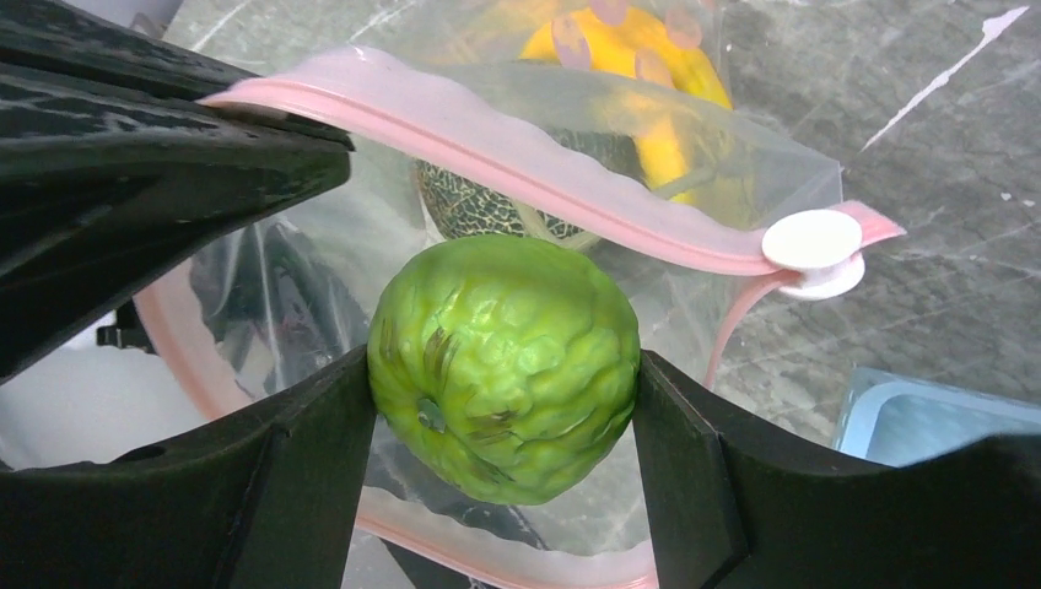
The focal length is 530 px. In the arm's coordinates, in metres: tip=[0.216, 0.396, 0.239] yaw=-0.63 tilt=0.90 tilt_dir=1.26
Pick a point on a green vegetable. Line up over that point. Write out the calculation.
Green vegetable: pixel (503, 356)
Spot straight below the gripper: (509, 358)
Error right in the picture ≈ 0.014 m
Error up in the picture ≈ 0.006 m
Picture right, in the arm's axes = (cos(yaw), sin(yaw)) = (cos(-0.63), sin(-0.63)) = (0.808, -0.589)
Picture up, in the arm's axes = (-sin(yaw), cos(yaw)) = (0.589, 0.808)
Move = error right × picture right + error up × picture up = 0.014 × (0.808, -0.589) + 0.006 × (0.589, 0.808) = (0.015, -0.003) m
New position = tip + move = (0.216, 0.396) + (0.015, -0.003) = (0.231, 0.393) m
Length of the move = √(0.015² + (-0.003)²) = 0.015 m
Lined up before moving (within 0.02 m)? 0.015 < 0.02, so yes
